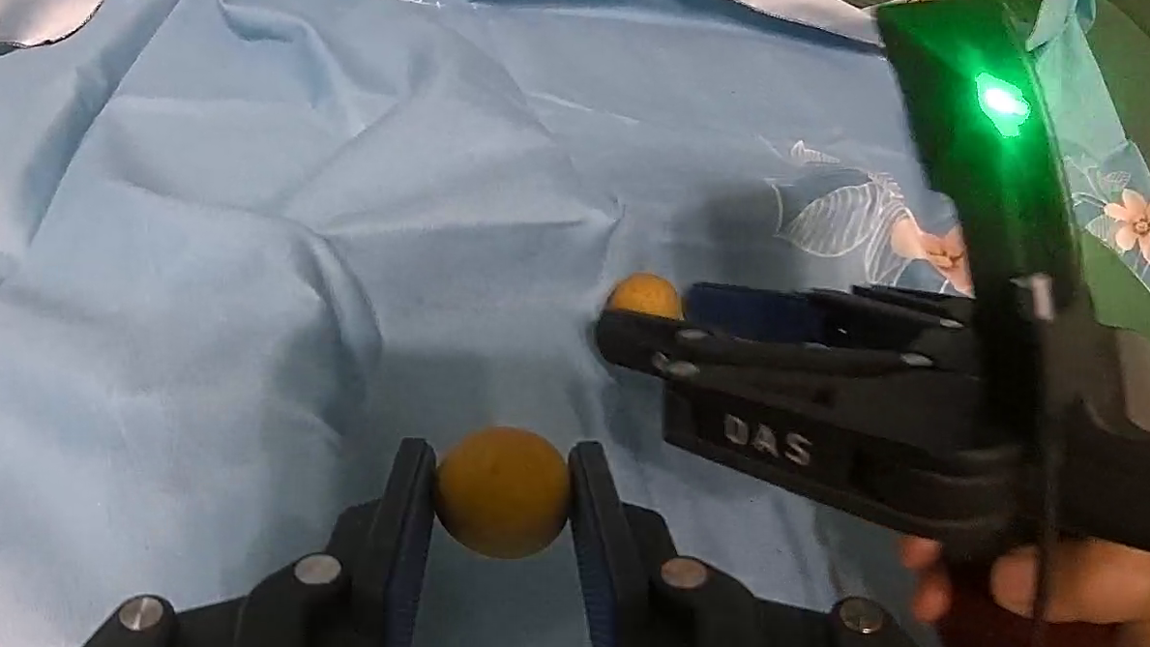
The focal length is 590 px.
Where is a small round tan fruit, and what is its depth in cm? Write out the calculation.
Location: (504, 487)
Opposite edges: (436, 493), (569, 493)
Size in pixels = 569 − 436 = 133 px
Physical size ≈ 2.5 cm
Distance from the camera = focal length × physical size ÷ size in pixels = 590 × 2.5 ÷ 133 = 11.1 cm
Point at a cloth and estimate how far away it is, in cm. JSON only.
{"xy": [305, 147], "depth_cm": 24.0}
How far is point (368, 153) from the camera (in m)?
0.220
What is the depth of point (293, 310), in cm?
15.5
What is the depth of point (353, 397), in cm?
16.4
